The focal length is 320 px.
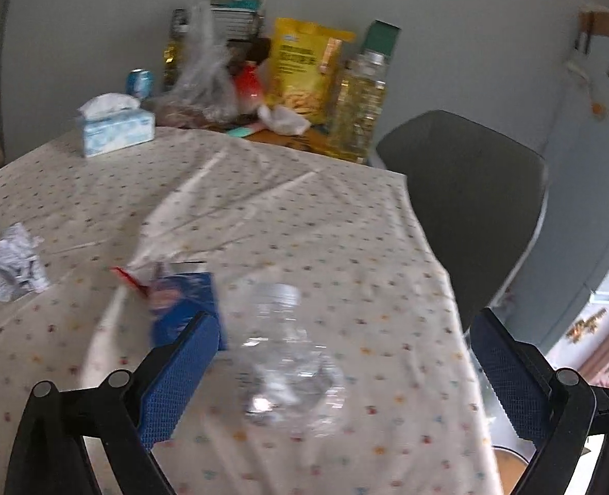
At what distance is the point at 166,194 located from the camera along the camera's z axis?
1.252ft

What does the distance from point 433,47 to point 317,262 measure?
2.992ft

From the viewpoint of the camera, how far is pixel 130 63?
898mm

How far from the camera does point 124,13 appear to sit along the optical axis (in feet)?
2.578

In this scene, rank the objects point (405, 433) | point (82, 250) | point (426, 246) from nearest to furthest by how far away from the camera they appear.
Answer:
point (405, 433)
point (82, 250)
point (426, 246)

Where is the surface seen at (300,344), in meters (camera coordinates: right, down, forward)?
(-0.004, 0.065, 0.208)

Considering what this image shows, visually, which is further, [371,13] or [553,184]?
[553,184]

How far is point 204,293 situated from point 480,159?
2.405 feet

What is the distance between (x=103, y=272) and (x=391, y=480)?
0.280 metres

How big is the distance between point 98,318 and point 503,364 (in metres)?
0.261

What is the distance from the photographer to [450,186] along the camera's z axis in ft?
2.392

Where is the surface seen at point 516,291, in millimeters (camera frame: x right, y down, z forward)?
(831, 192, 1050)

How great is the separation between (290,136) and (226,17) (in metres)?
0.431

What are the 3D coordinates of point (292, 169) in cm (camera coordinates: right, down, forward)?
(-2.2, -13.0, 52.5)

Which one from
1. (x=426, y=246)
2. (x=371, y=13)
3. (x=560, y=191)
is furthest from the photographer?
(x=560, y=191)

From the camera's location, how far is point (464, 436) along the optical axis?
183 millimetres

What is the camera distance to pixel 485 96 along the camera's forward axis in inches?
34.56

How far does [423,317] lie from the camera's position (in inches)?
11.34

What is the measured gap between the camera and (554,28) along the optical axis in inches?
26.43

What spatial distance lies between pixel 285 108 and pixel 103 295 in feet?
2.179

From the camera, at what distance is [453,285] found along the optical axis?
70.5 cm

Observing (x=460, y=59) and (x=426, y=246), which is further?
(x=460, y=59)

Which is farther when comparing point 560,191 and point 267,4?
point 560,191
